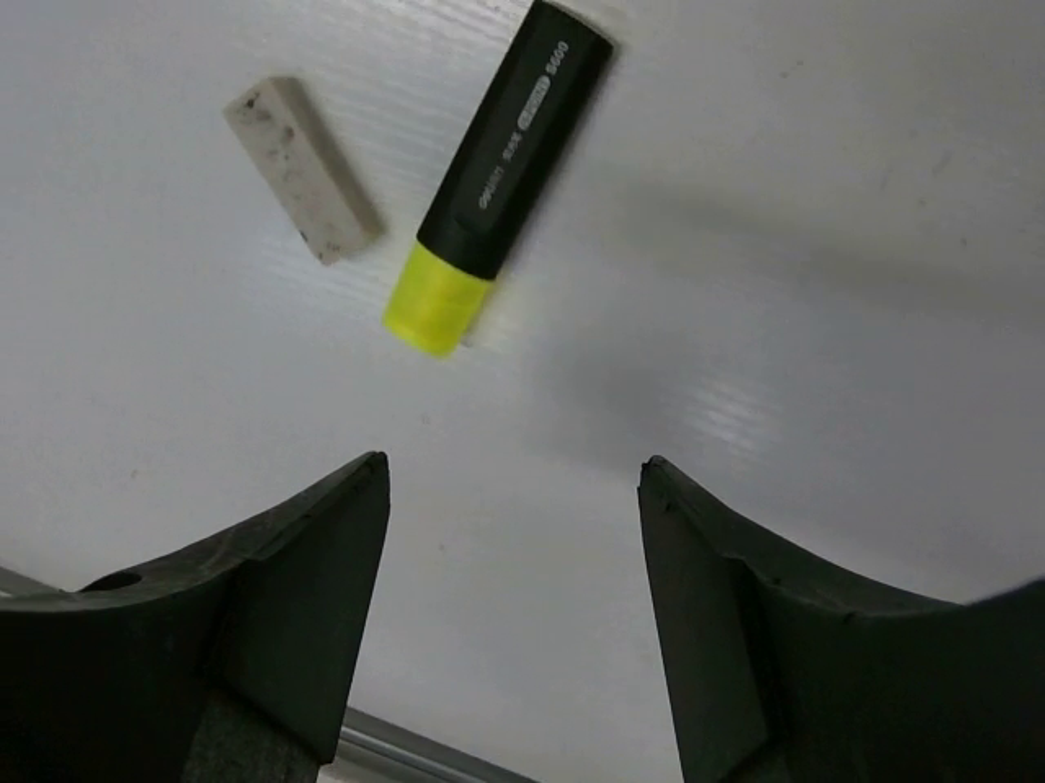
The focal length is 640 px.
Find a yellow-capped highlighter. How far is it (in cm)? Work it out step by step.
Position in the image: (528, 115)
Edges: (454, 160), (535, 201)
Size in the image = √((535 - 454)² + (201 - 160)²) = 91 px
Physical size ≈ 2.6 cm
Distance = focal length · physical size / size in the image = 640 · 2.6 / 91 = 18.3 cm
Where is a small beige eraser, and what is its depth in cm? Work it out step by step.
Position in the image: (273, 121)
Edges: (271, 190), (337, 148)
Size in the image = √((337 - 271)² + (190 - 148)²) = 78 px
Physical size ≈ 2.4 cm
Distance = focal length · physical size / size in the image = 640 · 2.4 / 78 = 19.7 cm
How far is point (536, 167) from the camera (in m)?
0.178
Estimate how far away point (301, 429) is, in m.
0.254
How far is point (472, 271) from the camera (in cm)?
19.2
